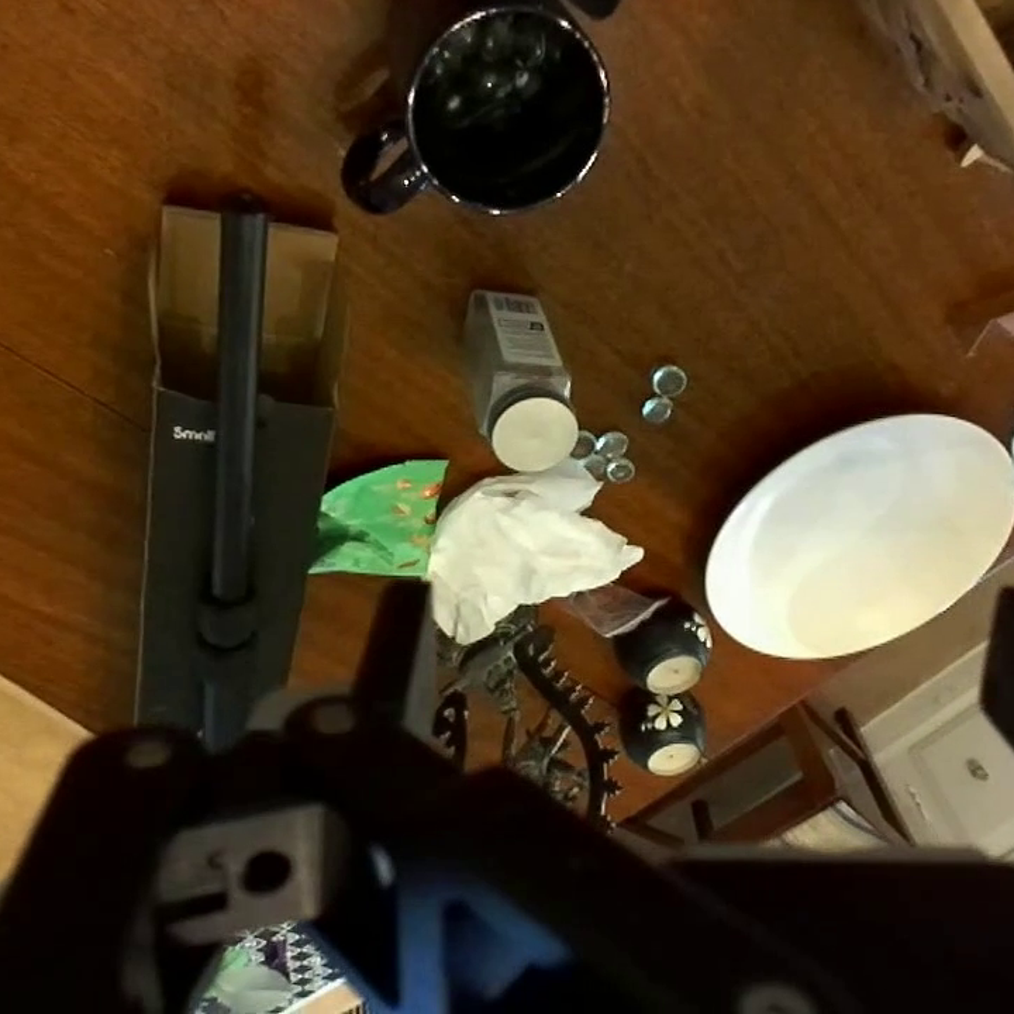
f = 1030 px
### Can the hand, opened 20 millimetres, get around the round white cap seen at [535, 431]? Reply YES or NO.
NO

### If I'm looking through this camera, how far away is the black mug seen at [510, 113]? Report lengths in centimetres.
Roughly 48.1 centimetres from the viewpoint.

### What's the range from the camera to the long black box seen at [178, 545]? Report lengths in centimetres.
It's roughly 55.1 centimetres from the lens.

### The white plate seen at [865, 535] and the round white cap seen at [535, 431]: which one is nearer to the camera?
The round white cap is nearer.

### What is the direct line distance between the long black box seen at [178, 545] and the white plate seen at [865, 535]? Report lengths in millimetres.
Roughly 459 millimetres in a straight line.

